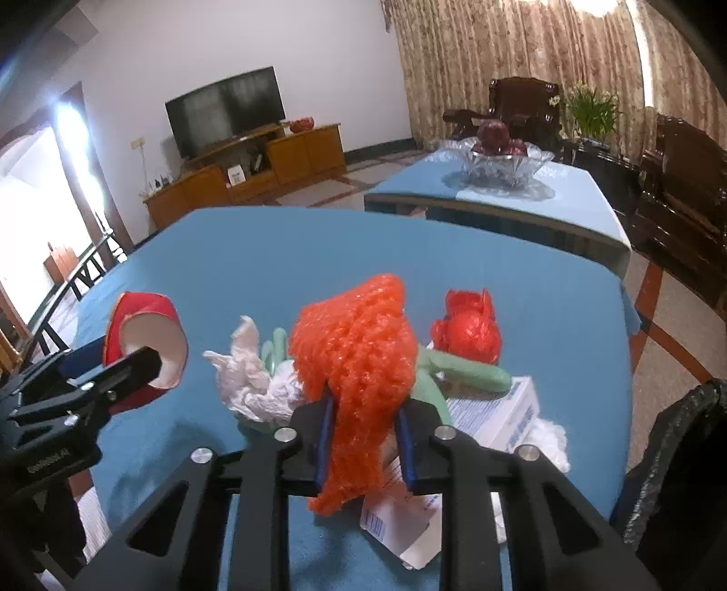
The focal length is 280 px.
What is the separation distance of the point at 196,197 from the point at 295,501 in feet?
8.984

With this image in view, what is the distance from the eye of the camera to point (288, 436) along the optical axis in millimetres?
76

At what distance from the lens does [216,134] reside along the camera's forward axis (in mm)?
2035

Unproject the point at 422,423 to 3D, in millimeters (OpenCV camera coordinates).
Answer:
(20, 38, 87)

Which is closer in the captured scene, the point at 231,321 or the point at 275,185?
the point at 231,321

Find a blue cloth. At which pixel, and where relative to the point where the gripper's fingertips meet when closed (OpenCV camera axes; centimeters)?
[577, 195], offset (50.0, -30.4, 34.1)

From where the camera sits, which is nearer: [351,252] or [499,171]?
[351,252]

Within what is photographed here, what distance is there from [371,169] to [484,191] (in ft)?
8.483

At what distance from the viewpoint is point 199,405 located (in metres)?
0.231

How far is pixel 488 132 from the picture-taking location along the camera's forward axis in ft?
1.542

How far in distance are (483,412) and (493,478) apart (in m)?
0.084

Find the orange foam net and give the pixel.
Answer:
[358, 358]

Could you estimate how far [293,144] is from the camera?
93.43 inches

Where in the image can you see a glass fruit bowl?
[505, 165]

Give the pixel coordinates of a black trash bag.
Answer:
[677,454]

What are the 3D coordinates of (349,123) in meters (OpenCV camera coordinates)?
(-0.174, -2.269, 2.872)

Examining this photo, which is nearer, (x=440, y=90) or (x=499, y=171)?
(x=499, y=171)

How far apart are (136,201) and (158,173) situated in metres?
0.380

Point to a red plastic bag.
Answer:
[468,328]

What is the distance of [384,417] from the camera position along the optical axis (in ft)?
0.318

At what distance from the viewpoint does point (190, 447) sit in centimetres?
19.5

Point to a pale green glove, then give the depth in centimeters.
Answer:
(472, 372), 15.7 centimeters

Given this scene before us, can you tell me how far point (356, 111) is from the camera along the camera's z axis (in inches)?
110.95
